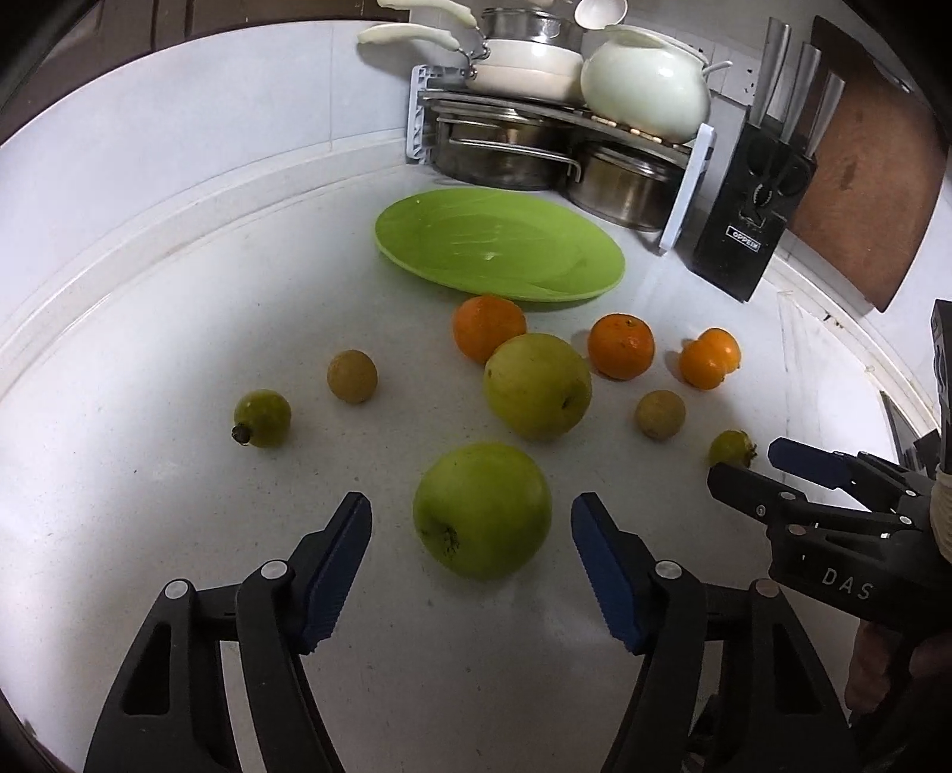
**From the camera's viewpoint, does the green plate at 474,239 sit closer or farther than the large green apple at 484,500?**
farther

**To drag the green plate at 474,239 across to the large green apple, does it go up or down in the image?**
down

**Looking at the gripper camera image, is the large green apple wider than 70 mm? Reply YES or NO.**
NO

